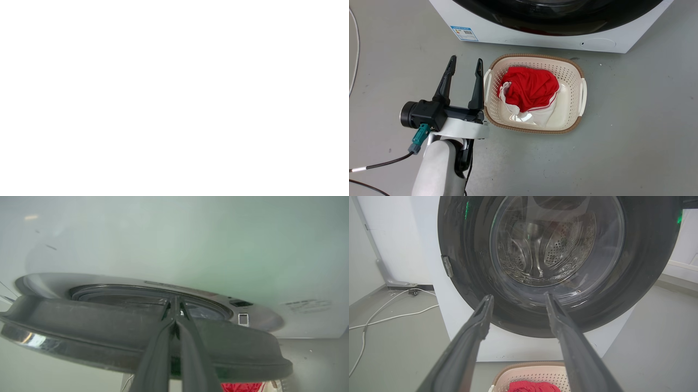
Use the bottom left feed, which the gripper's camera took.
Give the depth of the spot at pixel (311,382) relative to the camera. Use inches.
around 15.8 in
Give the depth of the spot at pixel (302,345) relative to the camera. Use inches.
around 17.2 in
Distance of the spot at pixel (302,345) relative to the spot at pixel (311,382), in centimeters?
around 11.4 cm
